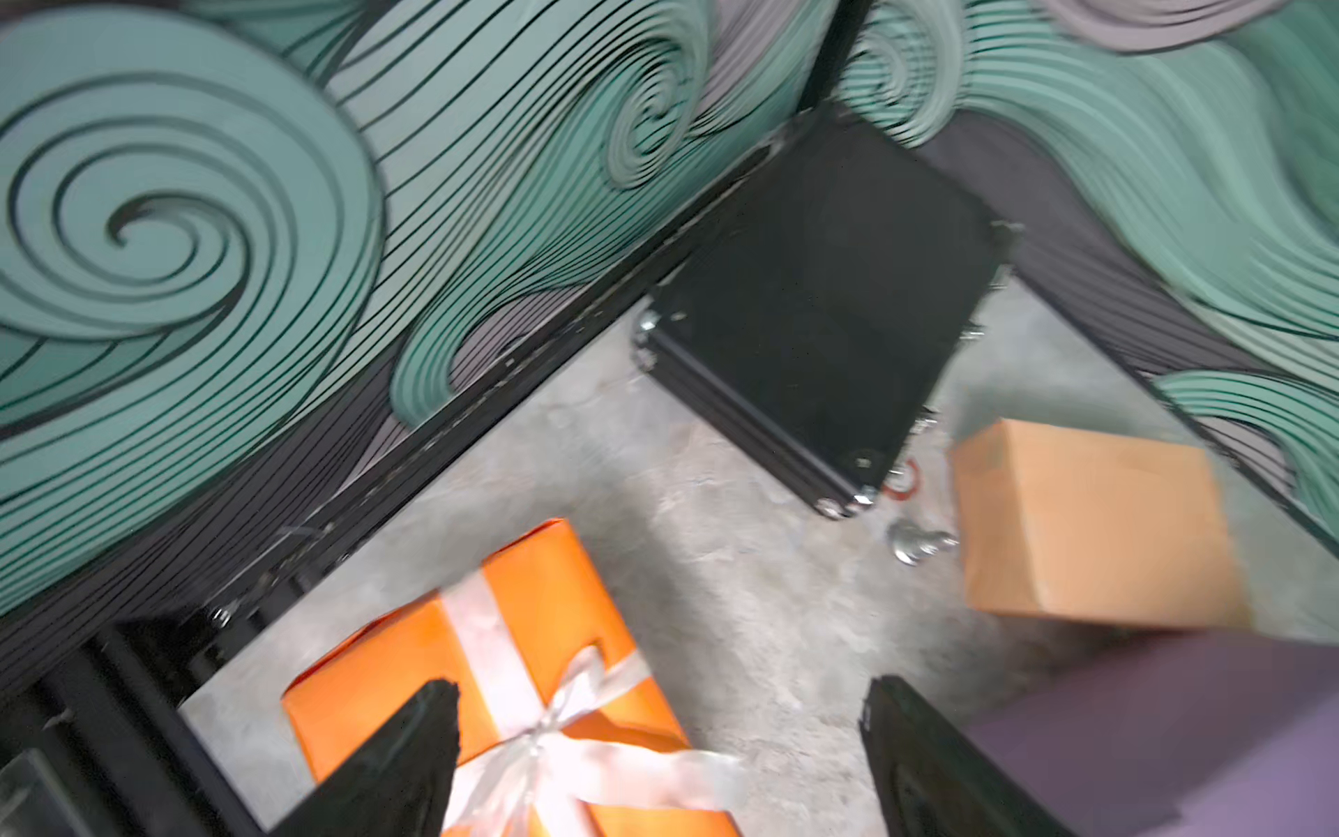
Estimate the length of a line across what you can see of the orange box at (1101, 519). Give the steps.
Physical size ≈ 13.4 cm
Endpoints: (1092, 621), (1110, 434)
Size in the image = √((1110 - 1092)² + (621 - 434)²) = 188 px
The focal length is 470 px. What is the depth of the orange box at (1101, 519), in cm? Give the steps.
Depth = focal length · physical size / size in the image = 470 · 13.4 / 188 = 33.5 cm
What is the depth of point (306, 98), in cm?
17.8
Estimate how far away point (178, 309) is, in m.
0.19
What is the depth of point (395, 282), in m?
0.27
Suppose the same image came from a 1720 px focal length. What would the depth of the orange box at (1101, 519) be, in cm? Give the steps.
Depth = focal length · physical size / size in the image = 1720 · 13.4 / 188 = 122.6 cm
